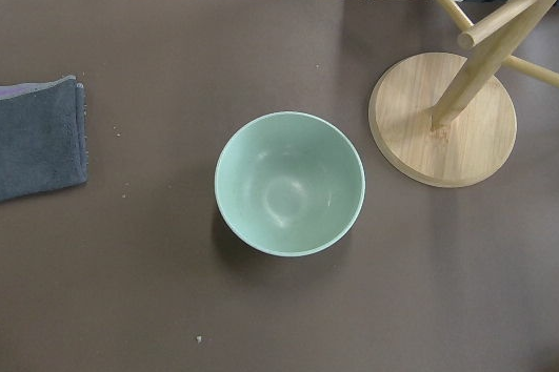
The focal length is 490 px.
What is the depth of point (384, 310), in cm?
44.5
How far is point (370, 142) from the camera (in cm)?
50.5
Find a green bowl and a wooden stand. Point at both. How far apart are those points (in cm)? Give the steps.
Green bowl: at (290, 183), depth ≈ 47.8 cm
Wooden stand: at (441, 115), depth ≈ 47.9 cm
Offset across the image ≈ 16.4 cm
Depth offset = 47.9 - 47.8 = 0.1 cm
Total distance = √(offset across the image² + depth offset²) = √(16.4² + 0.1²) = 16.4 cm
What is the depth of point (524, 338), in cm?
43.4
